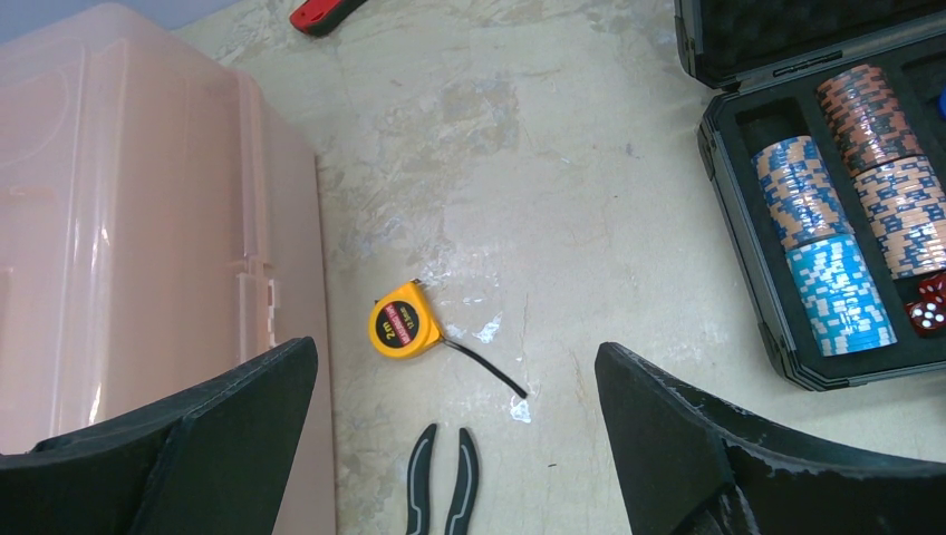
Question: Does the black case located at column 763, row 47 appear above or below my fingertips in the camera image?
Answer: Above.

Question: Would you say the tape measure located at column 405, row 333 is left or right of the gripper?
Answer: Left.

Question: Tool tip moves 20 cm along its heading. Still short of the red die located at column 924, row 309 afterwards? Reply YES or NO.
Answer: NO.

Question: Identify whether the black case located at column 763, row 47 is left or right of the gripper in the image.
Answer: Right.

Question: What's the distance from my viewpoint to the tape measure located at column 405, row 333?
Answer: 40.1 cm.

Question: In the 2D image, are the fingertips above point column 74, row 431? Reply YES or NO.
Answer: YES.

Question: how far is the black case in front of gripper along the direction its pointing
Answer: 26.1 cm.

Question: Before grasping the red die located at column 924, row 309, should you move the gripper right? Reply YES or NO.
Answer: YES.

